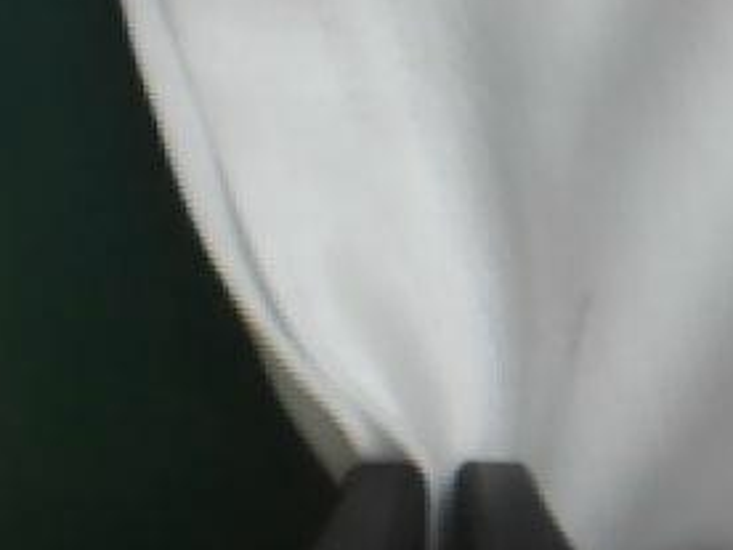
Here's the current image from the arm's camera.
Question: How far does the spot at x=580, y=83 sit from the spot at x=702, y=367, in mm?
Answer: 31

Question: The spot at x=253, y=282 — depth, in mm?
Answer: 126

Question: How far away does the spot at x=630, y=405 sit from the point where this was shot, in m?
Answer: 0.128

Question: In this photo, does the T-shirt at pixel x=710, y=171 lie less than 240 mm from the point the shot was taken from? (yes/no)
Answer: yes

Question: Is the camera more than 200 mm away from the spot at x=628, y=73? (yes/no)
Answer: no

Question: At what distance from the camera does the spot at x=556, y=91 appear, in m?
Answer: 0.132

